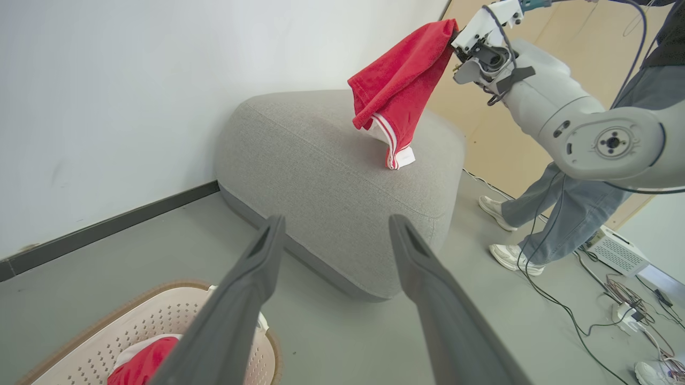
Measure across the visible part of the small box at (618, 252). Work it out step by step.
Real span ~ 17.2 cm
Endpoints: (609, 266), (627, 240)
Span in pixels = sqrt((627 - 609)**2 + (266 - 240)**2) = 32 px
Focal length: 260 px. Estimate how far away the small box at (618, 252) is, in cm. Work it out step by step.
Distance from the camera = focal length * real span / span in pixels = 260 * 17.2 / 32 = 139.8 cm
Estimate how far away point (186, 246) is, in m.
0.59
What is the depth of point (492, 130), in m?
1.69
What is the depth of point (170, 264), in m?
0.54
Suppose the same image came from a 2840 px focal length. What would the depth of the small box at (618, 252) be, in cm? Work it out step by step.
Distance from the camera = focal length * real span / span in pixels = 2840 * 17.2 / 32 = 1526.5 cm
